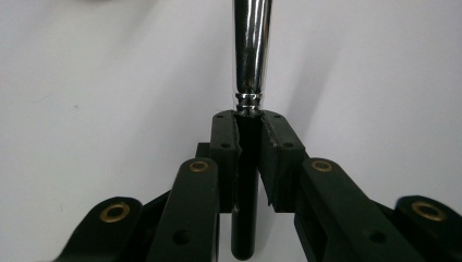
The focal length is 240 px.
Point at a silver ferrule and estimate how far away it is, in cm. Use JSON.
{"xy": [255, 39], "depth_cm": 8.7}
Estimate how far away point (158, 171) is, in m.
0.140
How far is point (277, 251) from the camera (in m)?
0.123
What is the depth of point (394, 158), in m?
0.137
